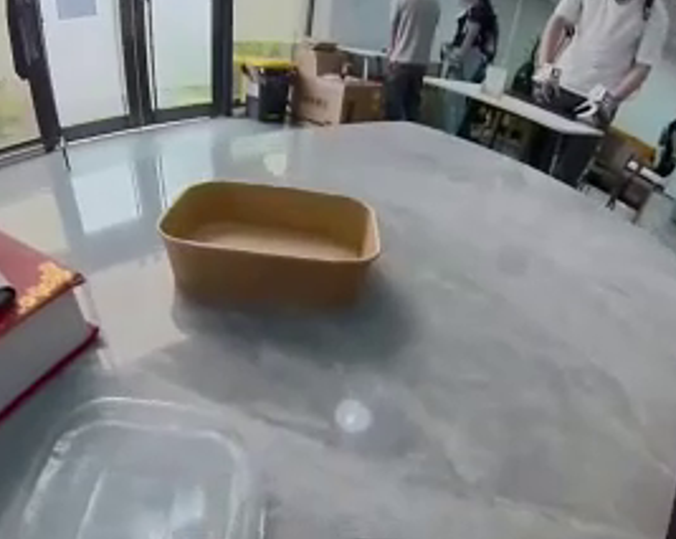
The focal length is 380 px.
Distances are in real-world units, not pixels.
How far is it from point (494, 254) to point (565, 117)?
1.882m

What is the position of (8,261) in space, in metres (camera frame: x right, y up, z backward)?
(-0.213, 0.016, -0.199)

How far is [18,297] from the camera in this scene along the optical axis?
175 mm

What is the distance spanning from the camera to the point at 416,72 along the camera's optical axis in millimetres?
3447

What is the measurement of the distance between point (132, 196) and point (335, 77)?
3.357 metres

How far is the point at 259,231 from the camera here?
1.157 ft

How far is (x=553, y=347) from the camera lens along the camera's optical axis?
309 mm

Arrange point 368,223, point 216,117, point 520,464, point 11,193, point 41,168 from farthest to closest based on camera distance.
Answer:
point 216,117 → point 41,168 → point 11,193 → point 368,223 → point 520,464

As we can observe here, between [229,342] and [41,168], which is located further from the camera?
[41,168]

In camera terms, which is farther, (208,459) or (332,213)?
(332,213)

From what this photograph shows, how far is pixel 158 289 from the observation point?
276mm

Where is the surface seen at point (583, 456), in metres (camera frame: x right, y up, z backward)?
(0.171, -0.117, -0.220)

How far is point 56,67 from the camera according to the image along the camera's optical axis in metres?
2.341

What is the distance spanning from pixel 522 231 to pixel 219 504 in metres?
0.486

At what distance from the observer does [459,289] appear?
35.3cm

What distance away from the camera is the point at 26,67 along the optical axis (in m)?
1.799

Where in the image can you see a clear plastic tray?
(110, 482)

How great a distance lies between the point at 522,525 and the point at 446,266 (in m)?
0.250
